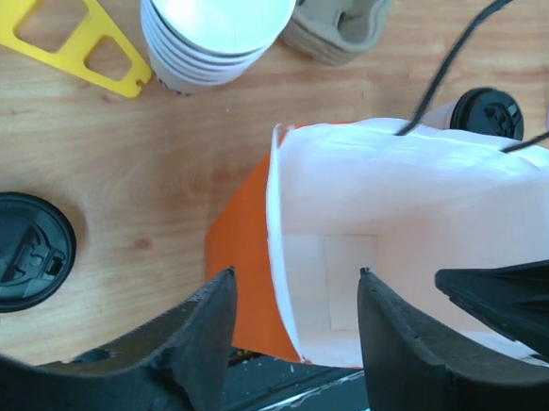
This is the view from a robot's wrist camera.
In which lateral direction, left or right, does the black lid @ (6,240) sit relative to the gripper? Left
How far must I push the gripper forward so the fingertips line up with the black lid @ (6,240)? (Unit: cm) 11.4 cm
